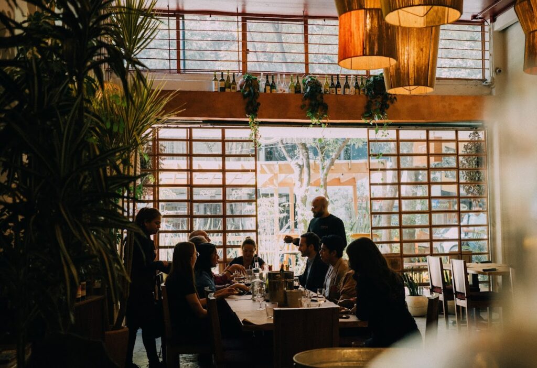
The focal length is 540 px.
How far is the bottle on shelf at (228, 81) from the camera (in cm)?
753.1
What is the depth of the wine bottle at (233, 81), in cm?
759.2
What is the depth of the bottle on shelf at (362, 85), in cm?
759.4
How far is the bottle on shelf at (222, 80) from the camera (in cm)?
748.8
